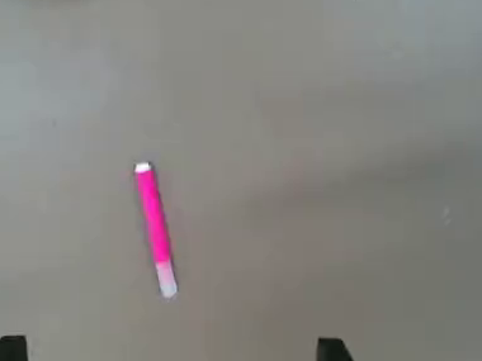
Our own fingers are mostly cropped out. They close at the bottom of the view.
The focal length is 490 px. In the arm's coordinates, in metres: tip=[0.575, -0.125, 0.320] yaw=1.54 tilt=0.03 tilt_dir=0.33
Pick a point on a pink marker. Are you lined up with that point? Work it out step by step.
Pink marker: at (146, 179)
Where the gripper would land: (195, 187)
Error right in the image ≈ -0.045 m
Error up in the image ≈ 0.010 m
Image right, in the arm's axes = (cos(yaw), sin(yaw)) = (cos(1.54), sin(1.54)) = (0.031, 1.000)
Image up, in the arm's axes = (-sin(yaw), cos(yaw)) = (-1.000, 0.031)
Move = error right · image right + error up · image up = -0.045 · (0.031, 1.000) + 0.010 · (-1.000, 0.031) = (-0.011, -0.045) m
Goal = tip + move = (0.575, -0.125) + (-0.011, -0.045) = (0.564, -0.170) m
Length of the move = √((-0.011)² + (-0.045)²) = 0.046 m
Lined up (within 0.02 m)? 0.046 ≥ 0.02, so no
